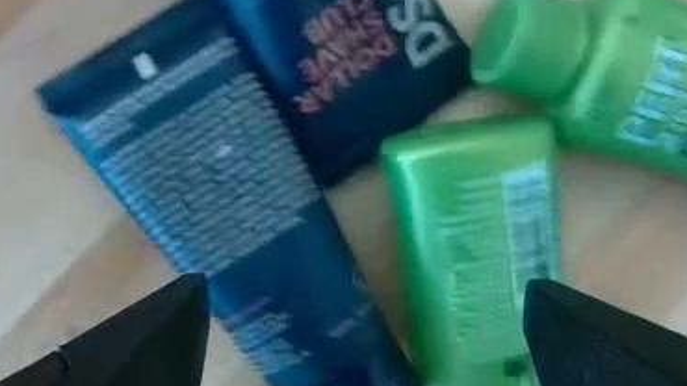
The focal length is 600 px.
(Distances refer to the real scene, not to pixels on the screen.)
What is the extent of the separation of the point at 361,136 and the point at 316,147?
0.011m

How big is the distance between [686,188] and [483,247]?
0.072 m

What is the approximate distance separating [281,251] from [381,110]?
3.9cm

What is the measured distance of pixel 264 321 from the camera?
129mm

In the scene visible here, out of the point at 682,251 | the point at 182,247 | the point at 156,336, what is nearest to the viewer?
the point at 156,336

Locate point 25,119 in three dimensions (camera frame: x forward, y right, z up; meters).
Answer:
(0.130, -0.071, 0.016)

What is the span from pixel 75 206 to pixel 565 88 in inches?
4.49

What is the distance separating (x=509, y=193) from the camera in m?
0.129

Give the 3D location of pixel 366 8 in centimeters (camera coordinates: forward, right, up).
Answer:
(12.9, 0.5, 3.9)

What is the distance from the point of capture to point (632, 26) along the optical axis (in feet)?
0.418

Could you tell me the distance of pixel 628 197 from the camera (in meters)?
0.162

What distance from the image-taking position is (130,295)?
0.477 feet

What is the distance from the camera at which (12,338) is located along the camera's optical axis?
0.141 metres

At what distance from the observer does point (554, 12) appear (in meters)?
0.130

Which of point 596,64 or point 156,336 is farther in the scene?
point 596,64

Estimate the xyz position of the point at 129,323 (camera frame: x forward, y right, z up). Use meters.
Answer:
(0.082, -0.030, -0.018)

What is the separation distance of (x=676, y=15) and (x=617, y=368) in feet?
0.269

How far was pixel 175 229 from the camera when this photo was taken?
4.78 inches

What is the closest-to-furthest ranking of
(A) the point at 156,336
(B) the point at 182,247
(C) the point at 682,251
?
(A) the point at 156,336, (B) the point at 182,247, (C) the point at 682,251

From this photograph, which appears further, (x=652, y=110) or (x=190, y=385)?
(x=652, y=110)

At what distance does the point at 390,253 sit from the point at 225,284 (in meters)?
0.049

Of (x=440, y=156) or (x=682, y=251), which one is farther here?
(x=682, y=251)

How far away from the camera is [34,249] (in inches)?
5.38
